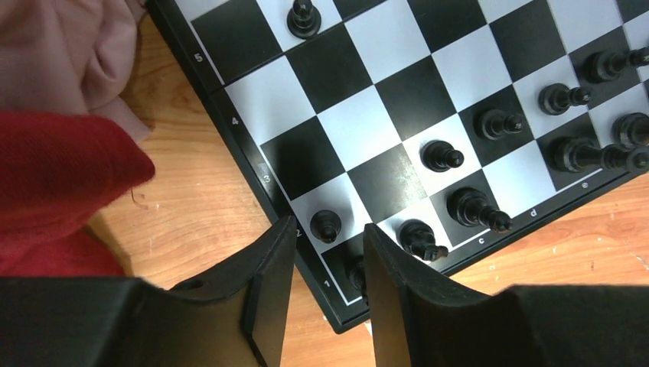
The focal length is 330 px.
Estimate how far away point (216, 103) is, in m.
0.158
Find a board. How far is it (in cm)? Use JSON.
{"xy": [330, 105], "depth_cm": 16.1}
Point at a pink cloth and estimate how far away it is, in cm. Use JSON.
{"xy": [68, 38], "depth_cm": 12.0}
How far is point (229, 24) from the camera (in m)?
0.153
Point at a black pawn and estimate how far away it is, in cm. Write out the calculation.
Location: (559, 97)
Opposite edges: (560, 83), (569, 106)
Span in pixels = √((569 - 560)² + (106 - 83)²) = 25 px
Actual span ≈ 1.2 cm
Distance from the camera = focal length × actual span / span in pixels = 330 × 1.2 / 25 = 15.8 cm
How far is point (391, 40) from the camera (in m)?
0.158
